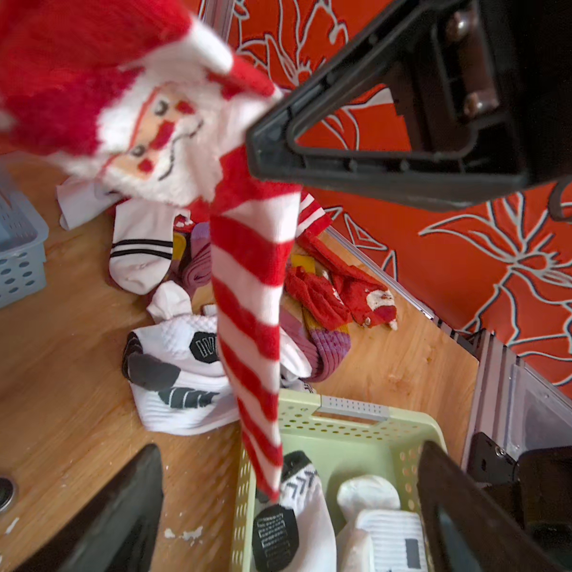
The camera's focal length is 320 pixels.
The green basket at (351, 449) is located 320 mm from the end effector's fingertips.
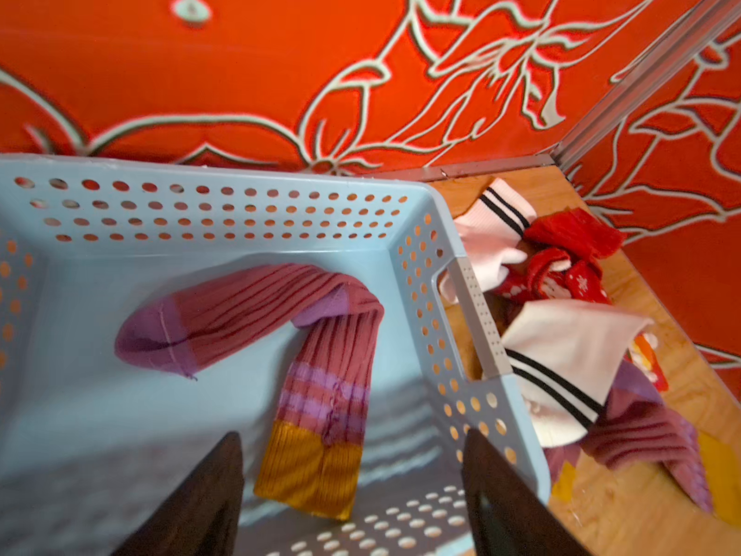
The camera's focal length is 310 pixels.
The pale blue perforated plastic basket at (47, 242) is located 241 mm from the end effector's fingertips.
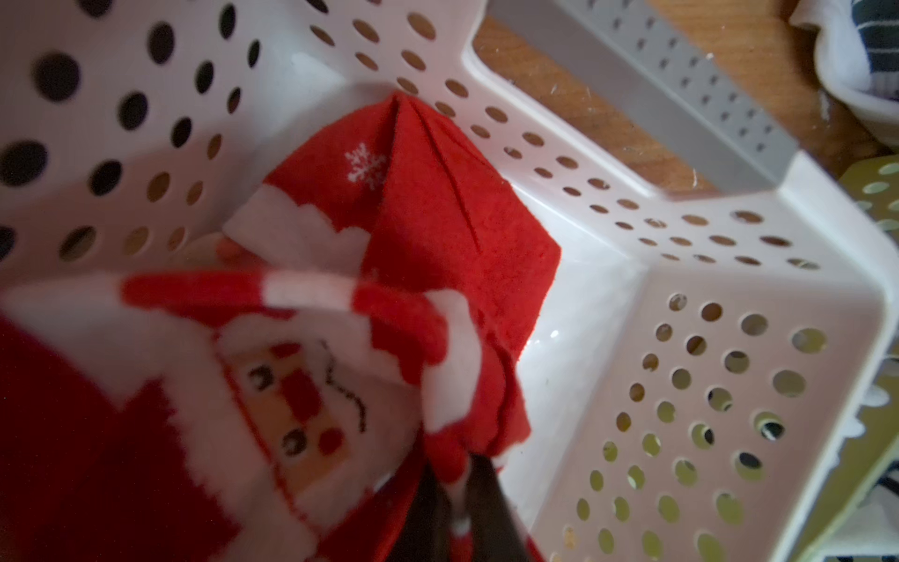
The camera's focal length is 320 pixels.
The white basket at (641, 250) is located 120 mm from the end effector's fingertips.
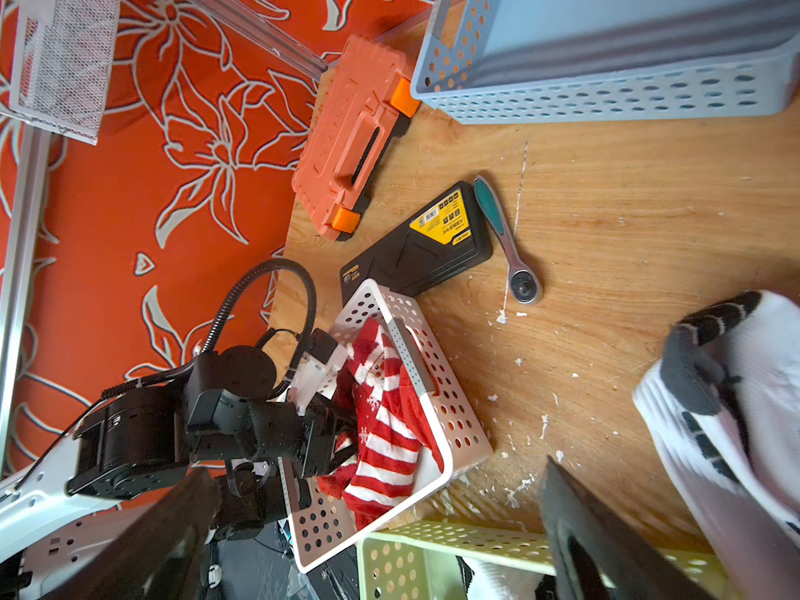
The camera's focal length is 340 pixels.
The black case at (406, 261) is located 348 mm from the end effector's fingertips.
